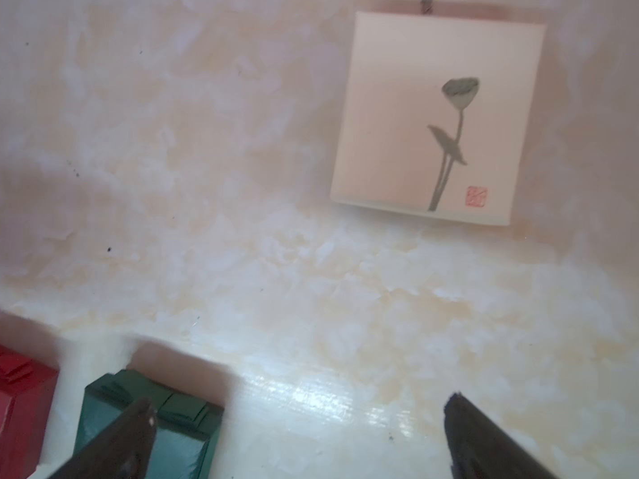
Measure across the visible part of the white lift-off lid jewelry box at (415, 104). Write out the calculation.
True size ≈ 8.8 cm
Edges: (345, 94), (528, 120)
Size in pixels = sqrt((528 - 345)^2 + (120 - 94)^2) = 185 px
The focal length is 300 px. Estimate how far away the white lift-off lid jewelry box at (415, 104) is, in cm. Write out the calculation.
Depth = focal length * true size / size in pixels = 300 * 8.8 / 185 = 14.3 cm
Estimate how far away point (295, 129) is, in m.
0.193
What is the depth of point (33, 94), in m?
0.216
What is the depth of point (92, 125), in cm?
21.2
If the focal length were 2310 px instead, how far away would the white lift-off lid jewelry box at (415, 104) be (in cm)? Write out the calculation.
Depth = focal length * true size / size in pixels = 2310 * 8.8 / 185 = 109.9 cm
